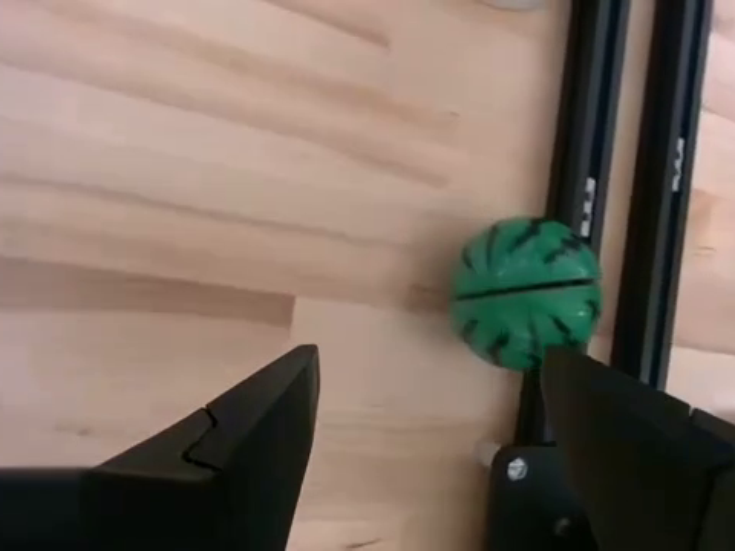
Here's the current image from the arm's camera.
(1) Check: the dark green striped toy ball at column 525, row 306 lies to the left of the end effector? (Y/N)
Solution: N.
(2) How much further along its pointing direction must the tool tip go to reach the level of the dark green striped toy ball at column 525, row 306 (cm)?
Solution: 6.7 cm.
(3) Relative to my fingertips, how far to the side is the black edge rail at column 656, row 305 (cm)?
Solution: Right: 11.8 cm.
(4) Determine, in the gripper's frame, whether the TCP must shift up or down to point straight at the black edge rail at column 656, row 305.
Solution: Down.
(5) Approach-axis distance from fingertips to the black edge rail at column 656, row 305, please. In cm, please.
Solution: 12.7 cm.
